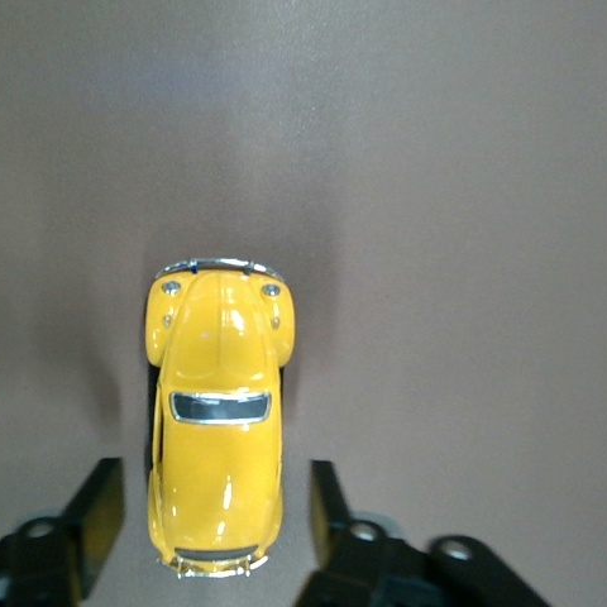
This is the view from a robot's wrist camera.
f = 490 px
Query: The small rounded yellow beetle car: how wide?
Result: roughly 1.5 inches
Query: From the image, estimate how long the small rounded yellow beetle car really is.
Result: roughly 4.0 inches
